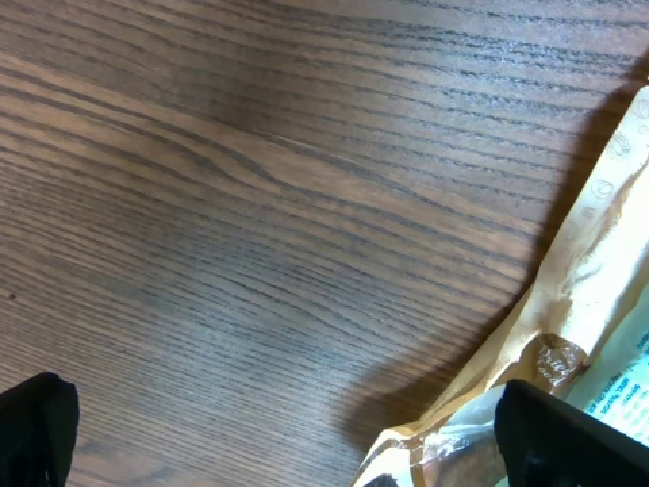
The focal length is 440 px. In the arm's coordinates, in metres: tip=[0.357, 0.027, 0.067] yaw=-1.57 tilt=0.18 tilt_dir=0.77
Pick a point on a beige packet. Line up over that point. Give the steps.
Beige packet: at (645, 200)
Going straight down, the gripper lands at: (304, 272)
Error right in the picture ≈ 0.100 m
Error up in the picture ≈ 0.035 m
Picture right, in the arm's axes = (cos(yaw), sin(yaw)) = (cos(-1.57), sin(-1.57)) = (0.001, -1.000)
Picture up, in the arm's axes = (-sin(yaw), cos(yaw)) = (1.000, 0.001)
Move = error right * picture right + error up * picture up = 0.100 * (0.001, -1.000) + 0.035 * (1.000, 0.001) = (0.035, -0.100) m
Goal = tip + move = (0.357, 0.027) + (0.035, -0.100) = (0.392, -0.073) m
Distance to move = sqrt(0.035^2 + (-0.100)^2) = 0.106 m
Lined up already (within 0.02 m)? 0.106 >= 0.02, so no
